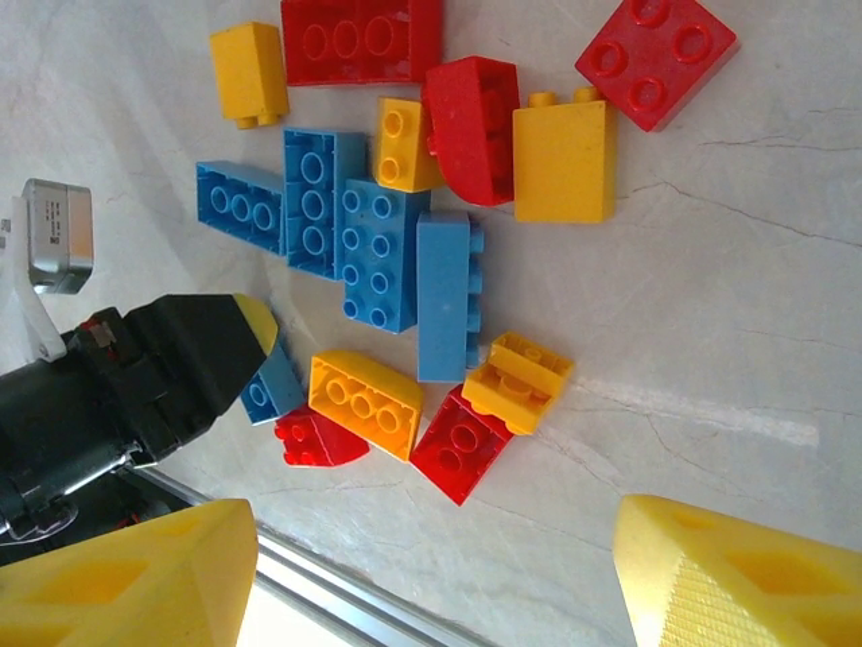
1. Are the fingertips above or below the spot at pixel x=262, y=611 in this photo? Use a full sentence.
In the photo, the fingertips are above the spot at pixel x=262, y=611.
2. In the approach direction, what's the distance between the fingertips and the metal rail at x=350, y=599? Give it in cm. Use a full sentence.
Ignoring sideways offset, the metal rail at x=350, y=599 is ahead of the fingertips along the gripper's axis by 16.7 cm.
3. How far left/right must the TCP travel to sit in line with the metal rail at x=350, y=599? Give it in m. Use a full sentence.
The arm's lateral step to align the jaws with the metal rail at x=350, y=599 is 0.052 m to the left.
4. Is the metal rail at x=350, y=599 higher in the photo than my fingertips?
No.
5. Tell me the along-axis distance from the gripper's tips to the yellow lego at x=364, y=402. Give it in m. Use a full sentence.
The forward distance from the fingertips along the tool axis to the yellow lego at x=364, y=402 is 0.151 m.
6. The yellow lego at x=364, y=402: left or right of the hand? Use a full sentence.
Aligning the TCP with the yellow lego at x=364, y=402 requires a shift to the left.
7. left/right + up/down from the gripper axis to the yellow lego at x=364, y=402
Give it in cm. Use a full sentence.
Aligning the claw with the yellow lego at x=364, y=402 in the gripper's frame takes 3.2 cm to the left and 7.8 cm down.
